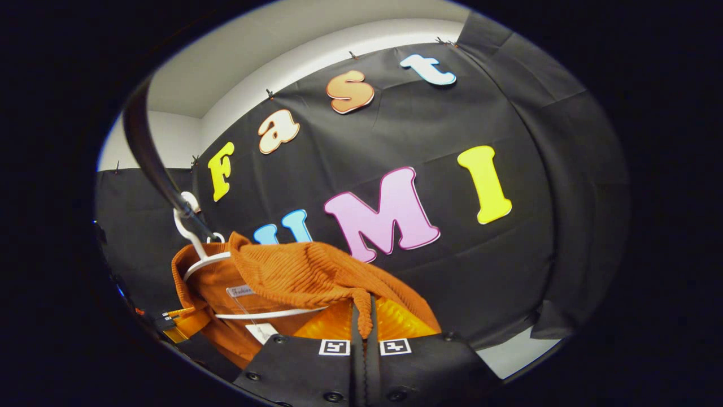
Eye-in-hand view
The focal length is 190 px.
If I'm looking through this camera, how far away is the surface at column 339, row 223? About 63.8 centimeters from the camera.
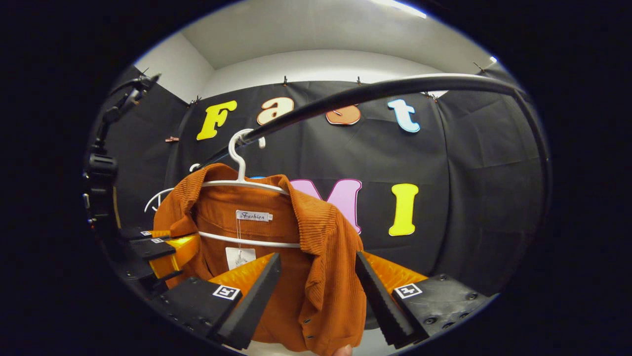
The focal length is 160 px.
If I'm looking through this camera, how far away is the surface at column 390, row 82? About 9.5 centimeters from the camera.
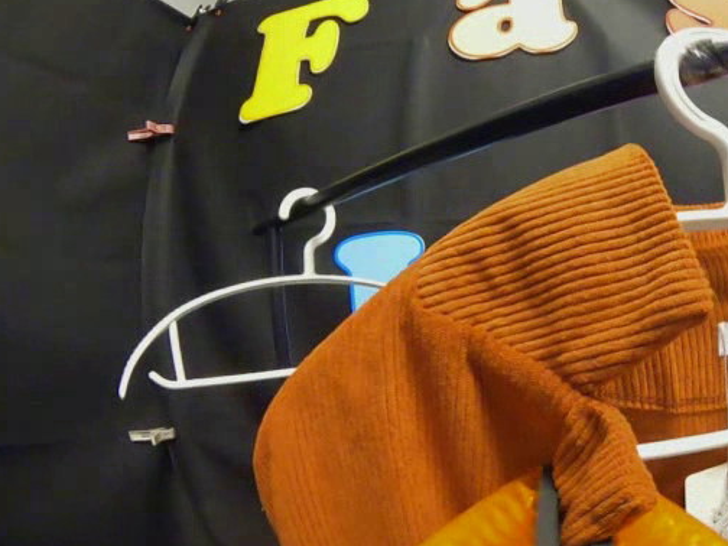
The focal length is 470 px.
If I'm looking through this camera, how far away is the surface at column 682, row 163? About 59.6 centimeters from the camera.
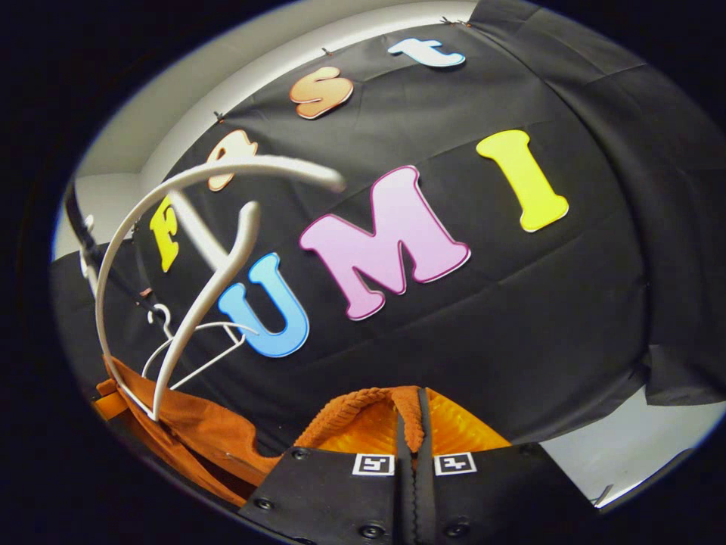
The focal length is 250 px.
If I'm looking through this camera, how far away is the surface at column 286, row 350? About 67.2 centimeters from the camera.
